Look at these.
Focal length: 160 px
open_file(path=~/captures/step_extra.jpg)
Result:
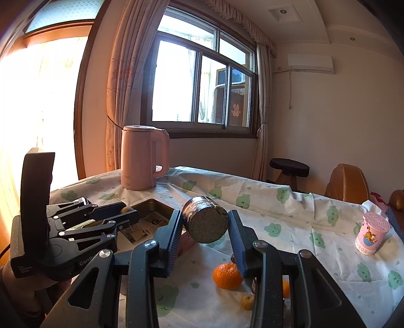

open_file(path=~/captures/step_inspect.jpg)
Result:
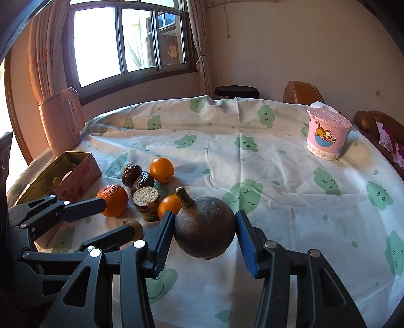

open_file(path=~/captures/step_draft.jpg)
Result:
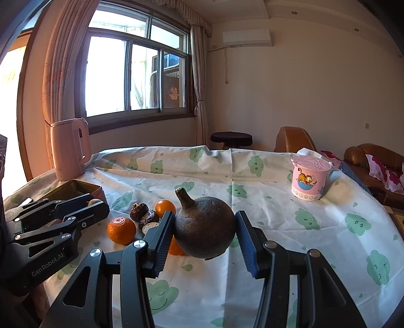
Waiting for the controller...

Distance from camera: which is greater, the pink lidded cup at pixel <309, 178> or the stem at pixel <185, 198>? In terms of distance to the camera, between the pink lidded cup at pixel <309, 178> and the stem at pixel <185, 198> the larger belongs to the pink lidded cup.
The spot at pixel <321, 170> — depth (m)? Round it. The spot at pixel <321, 170> appears at a camera distance of 0.26 m.
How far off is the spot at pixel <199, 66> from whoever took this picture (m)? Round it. The z-distance from the camera to the spot at pixel <199, 66> is 1.95 m.
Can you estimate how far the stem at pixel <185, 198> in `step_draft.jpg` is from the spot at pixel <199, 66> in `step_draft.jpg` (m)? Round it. The spot at pixel <199, 66> in `step_draft.jpg` and the stem at pixel <185, 198> in `step_draft.jpg` are 2.48 m apart.
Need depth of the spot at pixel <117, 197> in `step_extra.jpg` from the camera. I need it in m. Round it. The camera sees the spot at pixel <117, 197> in `step_extra.jpg` at a depth of 0.43 m.
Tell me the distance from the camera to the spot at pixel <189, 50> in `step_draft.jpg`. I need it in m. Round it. The distance from the camera to the spot at pixel <189, 50> in `step_draft.jpg` is 1.89 m.
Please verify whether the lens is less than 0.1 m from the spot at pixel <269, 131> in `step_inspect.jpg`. nope
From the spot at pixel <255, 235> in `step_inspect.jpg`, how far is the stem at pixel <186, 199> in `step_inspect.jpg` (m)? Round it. The stem at pixel <186, 199> in `step_inspect.jpg` lies at a distance from the spot at pixel <255, 235> in `step_inspect.jpg` of about 0.05 m.
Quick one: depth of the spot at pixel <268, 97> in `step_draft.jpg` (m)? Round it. The camera sees the spot at pixel <268, 97> in `step_draft.jpg` at a depth of 2.03 m.
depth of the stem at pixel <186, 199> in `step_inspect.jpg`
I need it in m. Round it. The camera depth at the stem at pixel <186, 199> in `step_inspect.jpg` is 0.10 m.
